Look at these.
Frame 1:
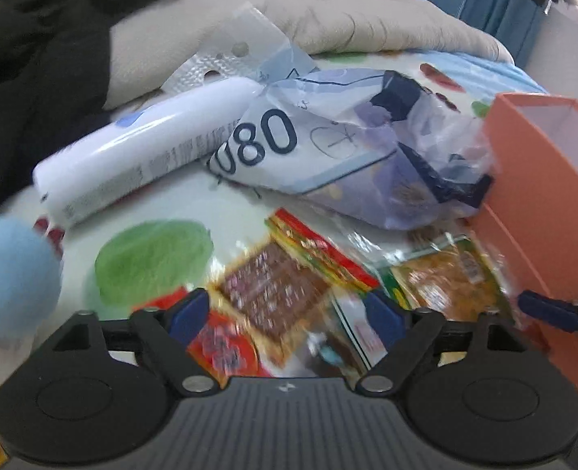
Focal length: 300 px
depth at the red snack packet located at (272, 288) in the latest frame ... 19.6cm
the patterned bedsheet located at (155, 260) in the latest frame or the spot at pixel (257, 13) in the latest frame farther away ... the spot at pixel (257, 13) in the latest frame
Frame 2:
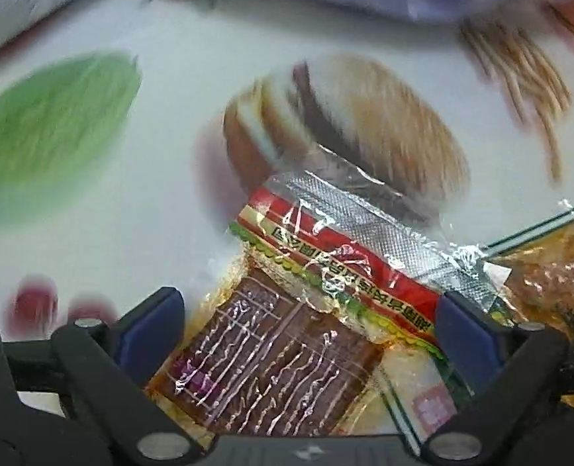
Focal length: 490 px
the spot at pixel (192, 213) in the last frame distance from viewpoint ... 18.0cm
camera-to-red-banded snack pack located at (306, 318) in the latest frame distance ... 16.1cm
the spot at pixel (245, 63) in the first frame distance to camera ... 28.5cm
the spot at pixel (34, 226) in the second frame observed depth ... 18.0cm
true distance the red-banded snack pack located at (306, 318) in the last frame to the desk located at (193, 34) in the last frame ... 14.5cm
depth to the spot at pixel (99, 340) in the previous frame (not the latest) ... 7.0cm
